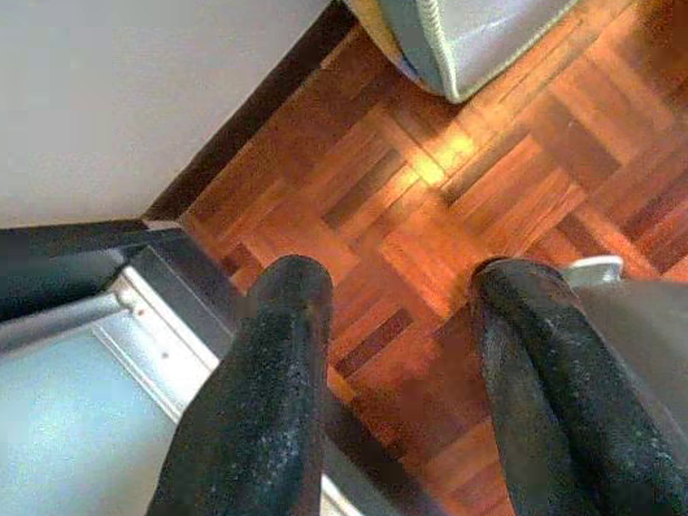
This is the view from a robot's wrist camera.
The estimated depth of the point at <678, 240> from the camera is 62 cm.
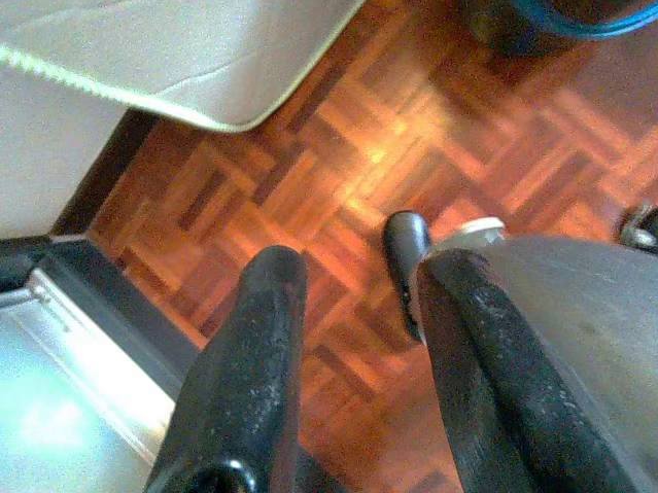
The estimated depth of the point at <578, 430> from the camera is 5 cm.
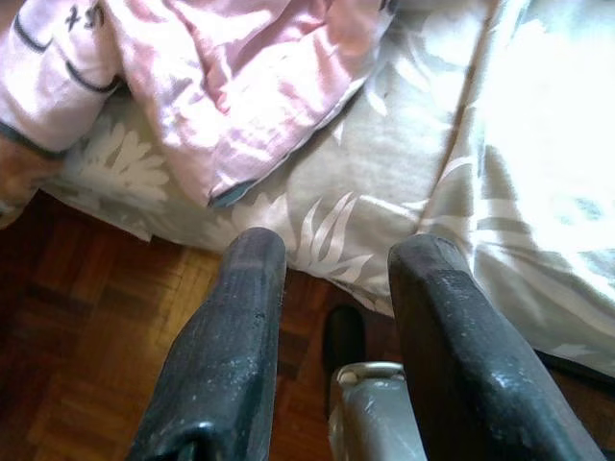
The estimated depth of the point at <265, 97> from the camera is 25 cm.
